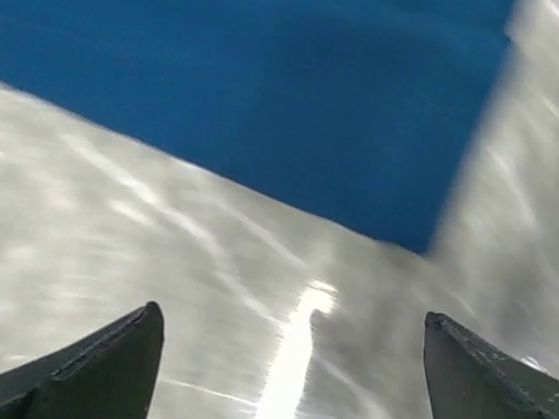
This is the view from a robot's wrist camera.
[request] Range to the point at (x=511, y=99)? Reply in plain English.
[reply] The point at (x=511, y=99) sits 257 mm from the camera.
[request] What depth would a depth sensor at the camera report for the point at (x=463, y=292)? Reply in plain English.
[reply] From the lens, the point at (x=463, y=292) is about 246 mm away.
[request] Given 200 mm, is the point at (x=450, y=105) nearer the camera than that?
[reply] Nope
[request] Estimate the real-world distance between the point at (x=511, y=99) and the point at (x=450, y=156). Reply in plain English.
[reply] The vector from the point at (x=511, y=99) to the point at (x=450, y=156) has a length of 39 mm.
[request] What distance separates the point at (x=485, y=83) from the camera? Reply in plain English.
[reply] From the viewpoint of this photo, the point at (x=485, y=83) is 261 mm away.
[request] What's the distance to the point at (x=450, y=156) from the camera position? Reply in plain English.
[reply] The estimated depth of the point at (x=450, y=156) from the camera is 259 mm.
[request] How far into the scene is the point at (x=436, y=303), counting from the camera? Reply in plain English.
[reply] From the viewpoint of this photo, the point at (x=436, y=303) is 248 mm away.
